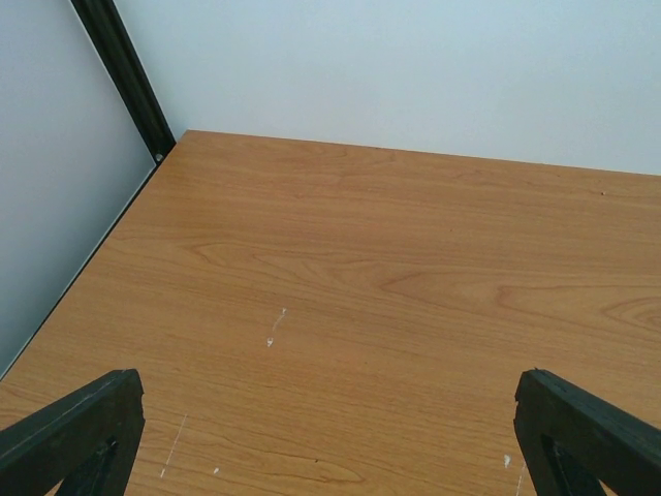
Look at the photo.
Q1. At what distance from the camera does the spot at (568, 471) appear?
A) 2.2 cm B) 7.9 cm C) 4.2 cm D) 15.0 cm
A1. B

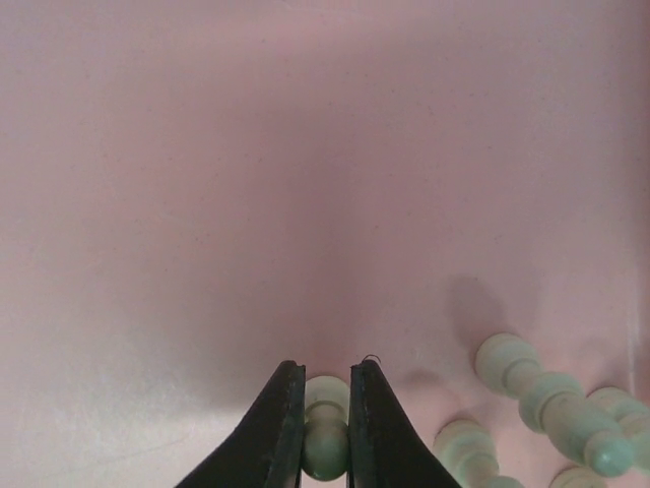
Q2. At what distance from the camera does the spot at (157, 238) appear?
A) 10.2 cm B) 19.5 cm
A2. A

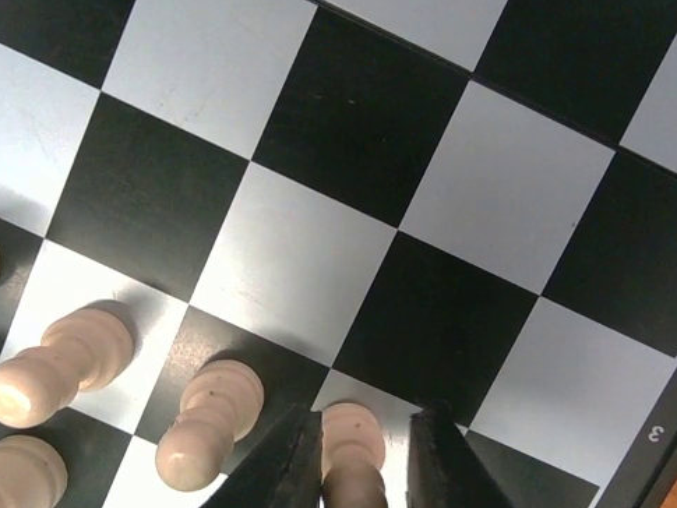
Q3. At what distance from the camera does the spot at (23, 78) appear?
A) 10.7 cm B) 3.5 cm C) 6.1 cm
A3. A

